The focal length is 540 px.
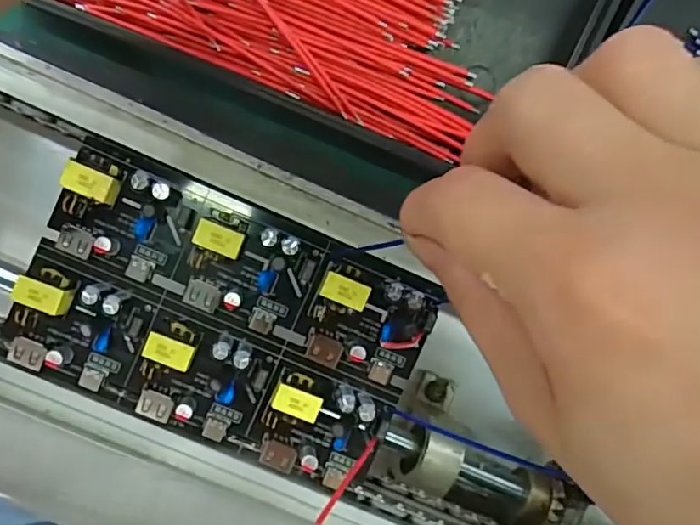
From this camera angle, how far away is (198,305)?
205 millimetres

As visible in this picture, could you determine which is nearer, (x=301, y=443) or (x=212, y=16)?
(x=212, y=16)

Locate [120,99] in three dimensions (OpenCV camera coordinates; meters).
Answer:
(-0.086, -0.061, 0.196)

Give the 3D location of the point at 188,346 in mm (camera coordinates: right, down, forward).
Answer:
(-61, 31, 199)

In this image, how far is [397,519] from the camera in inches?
8.90

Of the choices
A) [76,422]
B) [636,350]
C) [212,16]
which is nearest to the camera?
[636,350]

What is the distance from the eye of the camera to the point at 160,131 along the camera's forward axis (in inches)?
7.86

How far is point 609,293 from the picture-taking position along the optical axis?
0.098 metres

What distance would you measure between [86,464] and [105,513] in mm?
20

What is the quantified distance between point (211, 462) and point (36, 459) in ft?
0.210

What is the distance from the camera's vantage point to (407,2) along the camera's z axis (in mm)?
182

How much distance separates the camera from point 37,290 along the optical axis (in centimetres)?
19.1

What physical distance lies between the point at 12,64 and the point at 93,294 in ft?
0.296

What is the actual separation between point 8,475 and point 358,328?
143mm

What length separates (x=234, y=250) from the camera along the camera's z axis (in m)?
0.200

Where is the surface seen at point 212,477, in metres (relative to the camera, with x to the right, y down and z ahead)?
(-0.054, 0.084, 0.208)

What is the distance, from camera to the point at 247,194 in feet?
0.686

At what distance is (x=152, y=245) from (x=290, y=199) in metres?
0.058

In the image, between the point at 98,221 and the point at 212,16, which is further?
the point at 98,221

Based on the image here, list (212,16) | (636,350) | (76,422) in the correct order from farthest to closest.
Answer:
(76,422), (212,16), (636,350)

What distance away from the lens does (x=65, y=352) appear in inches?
8.02

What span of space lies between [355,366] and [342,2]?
0.134 m
